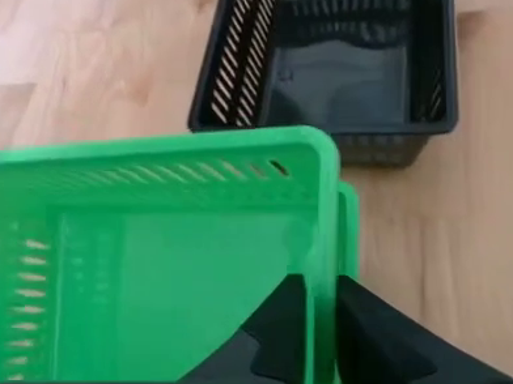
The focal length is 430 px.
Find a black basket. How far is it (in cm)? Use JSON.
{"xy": [330, 59], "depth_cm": 25.3}
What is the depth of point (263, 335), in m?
0.070
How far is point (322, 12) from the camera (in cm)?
26.6
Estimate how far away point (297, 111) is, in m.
0.243
